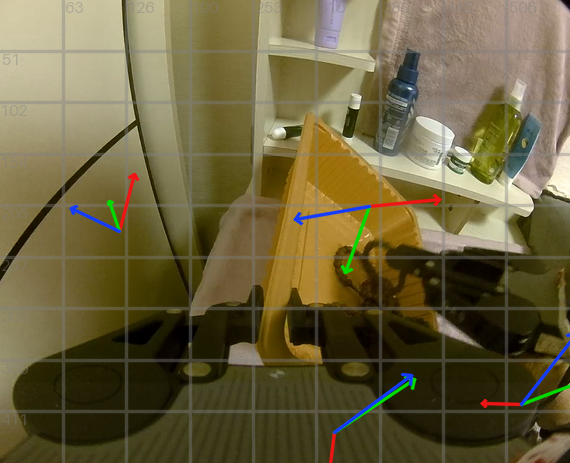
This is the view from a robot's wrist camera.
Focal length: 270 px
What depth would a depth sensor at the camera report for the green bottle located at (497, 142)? 29.5 cm.
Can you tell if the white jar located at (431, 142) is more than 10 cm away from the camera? Yes.
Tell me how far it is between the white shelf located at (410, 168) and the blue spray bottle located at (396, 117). 7.3 cm.
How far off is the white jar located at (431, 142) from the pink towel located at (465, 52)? 15.3 cm.
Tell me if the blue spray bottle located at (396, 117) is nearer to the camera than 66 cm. Yes.
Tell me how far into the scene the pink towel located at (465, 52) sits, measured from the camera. 24.7 cm.
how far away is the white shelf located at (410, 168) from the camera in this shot 33.4 cm.
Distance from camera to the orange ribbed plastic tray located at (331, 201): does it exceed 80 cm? No.
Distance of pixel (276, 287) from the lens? 12.3 cm.
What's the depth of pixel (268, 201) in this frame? 39.2 cm.
